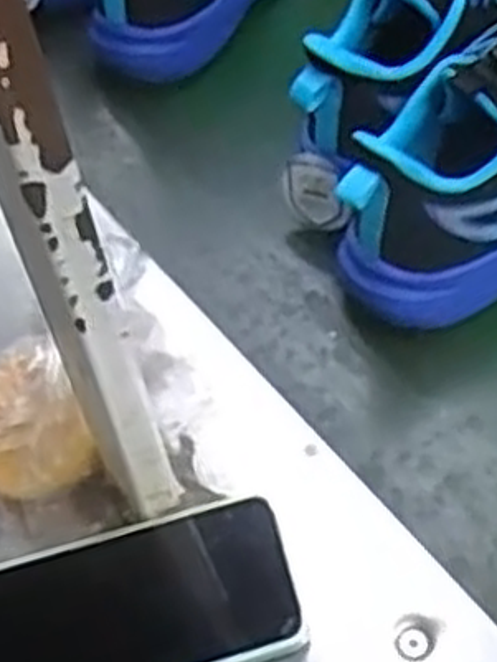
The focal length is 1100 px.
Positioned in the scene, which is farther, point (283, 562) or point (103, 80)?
point (103, 80)

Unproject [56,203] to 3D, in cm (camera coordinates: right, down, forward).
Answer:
(-6.1, -4.1, 36.1)

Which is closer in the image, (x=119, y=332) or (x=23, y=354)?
(x=119, y=332)

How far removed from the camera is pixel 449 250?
1.885 feet

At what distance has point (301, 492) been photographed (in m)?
0.520

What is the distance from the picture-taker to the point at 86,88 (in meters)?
0.758

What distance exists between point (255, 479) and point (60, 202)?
0.208 metres

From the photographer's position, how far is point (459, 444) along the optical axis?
549mm

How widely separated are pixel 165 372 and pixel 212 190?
0.521 feet

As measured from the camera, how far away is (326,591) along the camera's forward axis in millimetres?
484

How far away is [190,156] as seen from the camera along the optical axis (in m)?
0.722

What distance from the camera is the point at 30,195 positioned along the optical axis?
353 mm

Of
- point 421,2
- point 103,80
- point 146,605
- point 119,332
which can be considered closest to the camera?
point 119,332

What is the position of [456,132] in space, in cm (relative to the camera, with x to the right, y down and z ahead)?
(11.9, -11.3, 62.3)

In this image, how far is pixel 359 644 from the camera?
46.9 cm

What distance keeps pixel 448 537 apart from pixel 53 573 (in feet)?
0.597

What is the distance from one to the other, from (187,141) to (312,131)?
0.428ft

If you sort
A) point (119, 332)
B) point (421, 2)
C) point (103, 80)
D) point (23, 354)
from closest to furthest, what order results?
point (119, 332) → point (23, 354) → point (421, 2) → point (103, 80)

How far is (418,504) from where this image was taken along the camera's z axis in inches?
20.75

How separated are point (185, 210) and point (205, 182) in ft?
0.085

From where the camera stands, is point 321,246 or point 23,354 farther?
point 321,246

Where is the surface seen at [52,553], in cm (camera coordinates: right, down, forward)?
(-8.8, 10.1, 50.2)

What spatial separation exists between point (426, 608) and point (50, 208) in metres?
0.240
